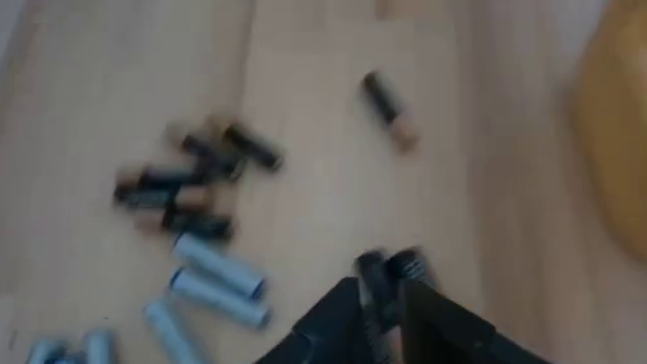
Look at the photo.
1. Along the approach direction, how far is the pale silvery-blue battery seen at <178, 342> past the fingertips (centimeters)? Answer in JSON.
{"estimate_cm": 4.5}
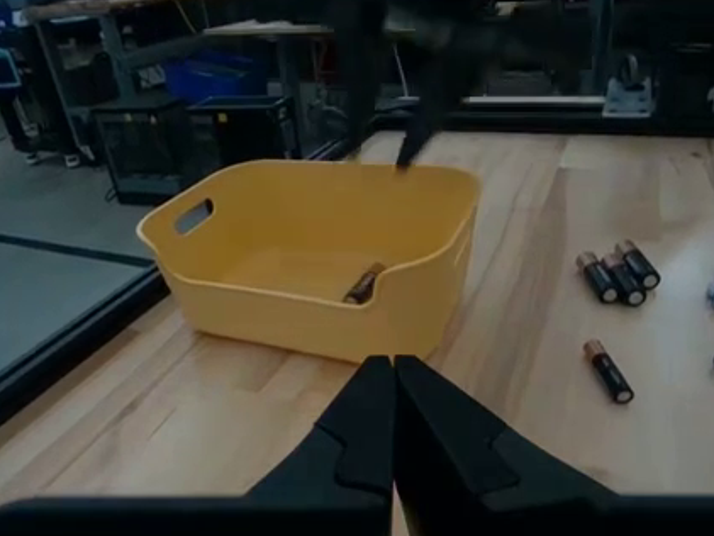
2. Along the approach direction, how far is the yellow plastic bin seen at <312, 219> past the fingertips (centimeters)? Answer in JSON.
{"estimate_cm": 32.6}
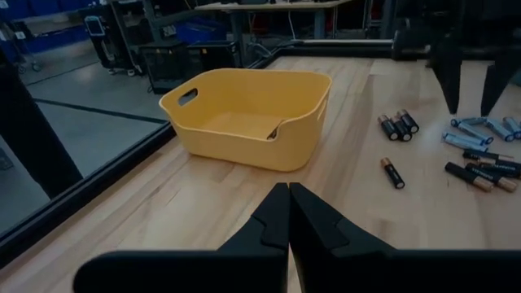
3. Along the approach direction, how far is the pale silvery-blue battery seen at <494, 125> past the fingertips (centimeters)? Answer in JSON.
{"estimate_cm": 23.1}
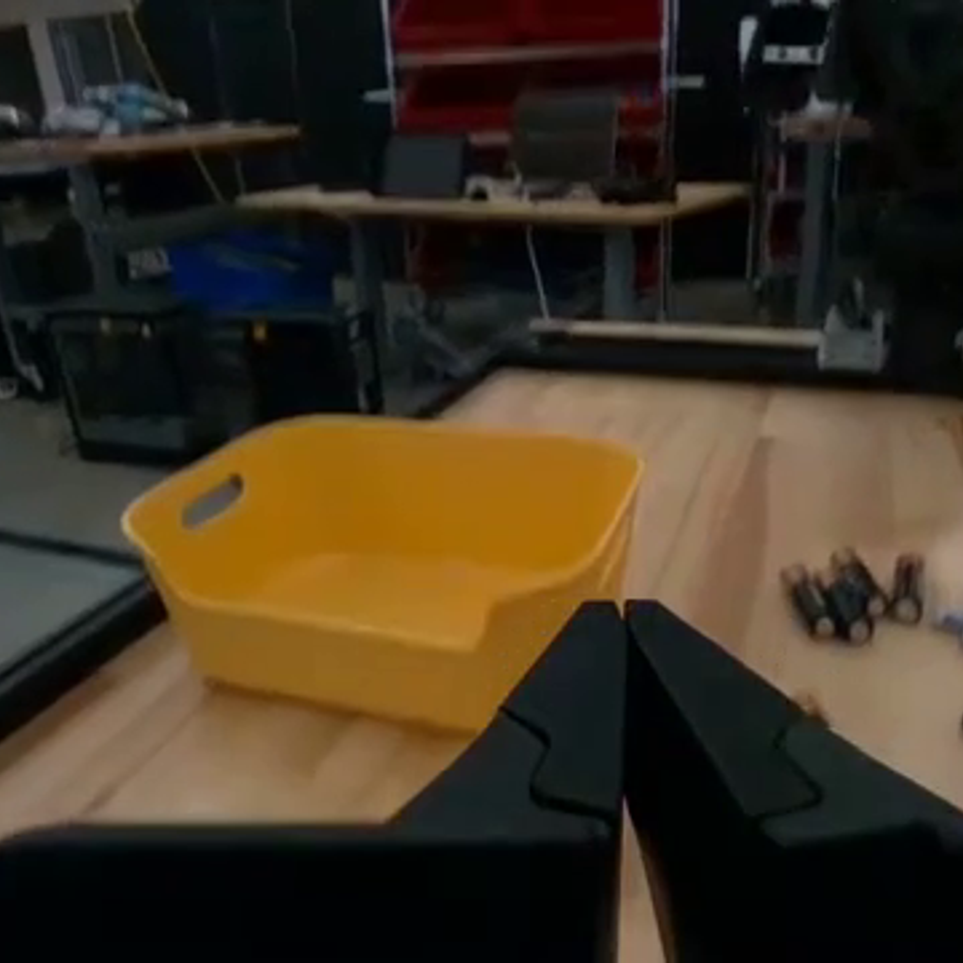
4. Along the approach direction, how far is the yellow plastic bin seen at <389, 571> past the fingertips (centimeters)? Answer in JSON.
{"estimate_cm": 31.6}
